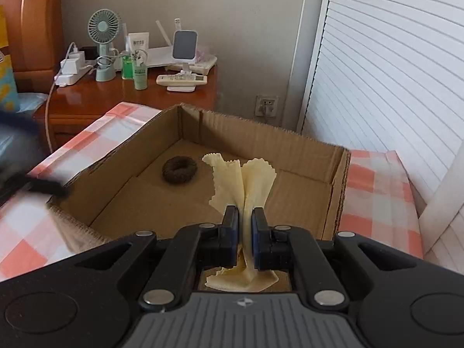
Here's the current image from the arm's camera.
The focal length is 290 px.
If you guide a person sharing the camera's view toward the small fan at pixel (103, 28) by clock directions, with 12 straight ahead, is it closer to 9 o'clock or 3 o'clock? 9 o'clock
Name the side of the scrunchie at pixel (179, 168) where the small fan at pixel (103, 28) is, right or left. left
